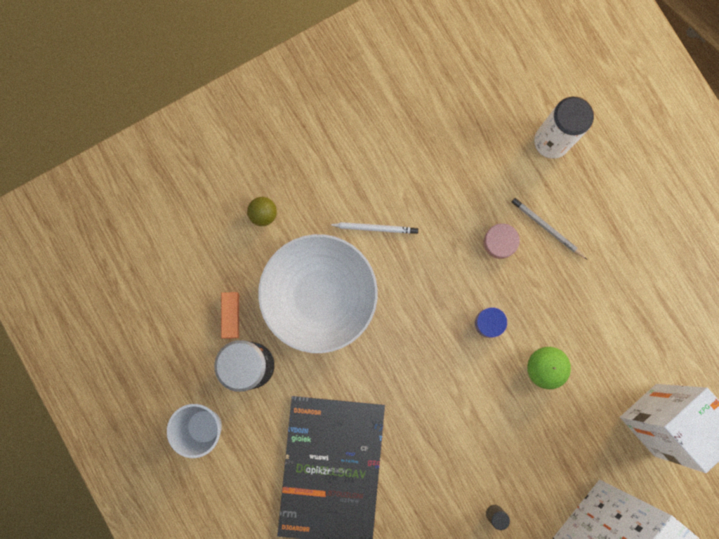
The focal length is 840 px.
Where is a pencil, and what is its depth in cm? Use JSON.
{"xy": [547, 227], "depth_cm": 121.2}
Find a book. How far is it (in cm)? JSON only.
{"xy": [331, 469], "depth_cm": 117.3}
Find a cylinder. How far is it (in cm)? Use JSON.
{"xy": [501, 241], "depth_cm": 119.7}
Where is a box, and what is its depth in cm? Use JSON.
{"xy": [677, 424], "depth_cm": 101.3}
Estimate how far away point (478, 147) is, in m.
1.234
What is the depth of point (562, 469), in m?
1.183
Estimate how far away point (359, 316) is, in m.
1.187
